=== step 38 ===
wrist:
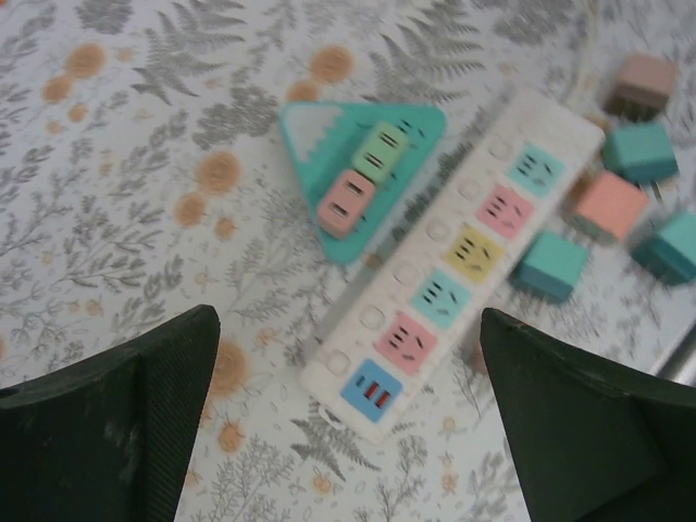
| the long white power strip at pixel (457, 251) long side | 29.6 centimetres |
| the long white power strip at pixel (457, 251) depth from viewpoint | 32.3 centimetres |
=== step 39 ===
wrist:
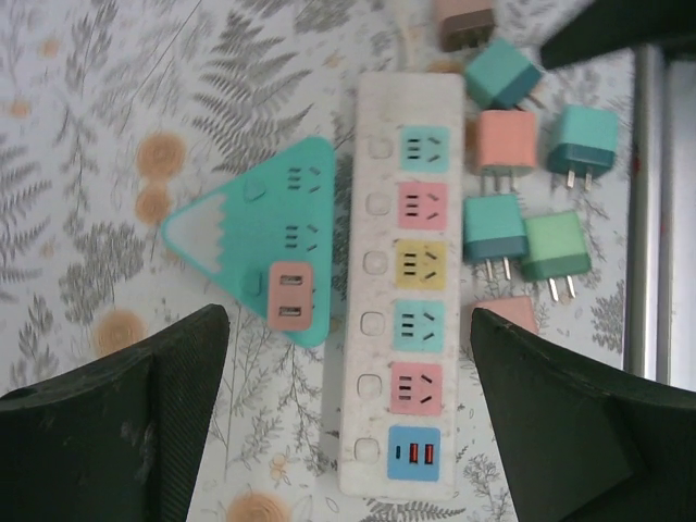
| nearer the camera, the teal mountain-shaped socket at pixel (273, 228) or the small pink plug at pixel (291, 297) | The small pink plug |
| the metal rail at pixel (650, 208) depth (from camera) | 32.6 centimetres |
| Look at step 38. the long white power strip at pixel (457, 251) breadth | 7.7 centimetres |
